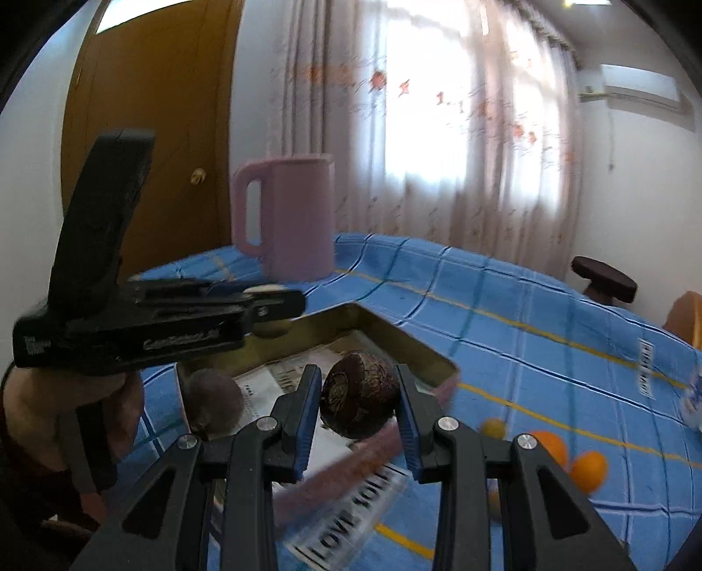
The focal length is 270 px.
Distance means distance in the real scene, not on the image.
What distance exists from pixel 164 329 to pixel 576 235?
8.773 feet

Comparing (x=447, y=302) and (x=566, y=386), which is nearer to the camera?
(x=566, y=386)

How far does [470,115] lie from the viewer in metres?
1.053

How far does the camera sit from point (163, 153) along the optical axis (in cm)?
72.8

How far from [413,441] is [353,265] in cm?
44.7

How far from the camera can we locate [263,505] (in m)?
0.049

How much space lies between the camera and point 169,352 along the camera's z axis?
0.271 feet

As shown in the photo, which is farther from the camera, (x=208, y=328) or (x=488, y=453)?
(x=208, y=328)

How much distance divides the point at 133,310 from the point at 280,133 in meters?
0.971

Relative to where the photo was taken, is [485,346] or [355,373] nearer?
[355,373]

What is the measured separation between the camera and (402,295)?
41.0cm

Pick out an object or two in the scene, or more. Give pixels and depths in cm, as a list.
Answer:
- small yellow-green fruit [494, 426]: 17.4 cm
- brown fuzzy fruit [214, 402]: 16.5 cm
- dark brown round fruit [359, 397]: 9.8 cm

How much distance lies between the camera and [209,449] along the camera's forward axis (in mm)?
66

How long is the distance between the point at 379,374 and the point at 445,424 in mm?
36

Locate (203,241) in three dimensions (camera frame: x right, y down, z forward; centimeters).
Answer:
(-62.2, -25.3, 97.5)

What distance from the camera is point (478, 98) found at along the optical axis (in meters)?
0.974

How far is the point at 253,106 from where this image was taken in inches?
30.33

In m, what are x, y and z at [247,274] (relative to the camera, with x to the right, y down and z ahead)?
(-0.198, -0.052, 0.475)
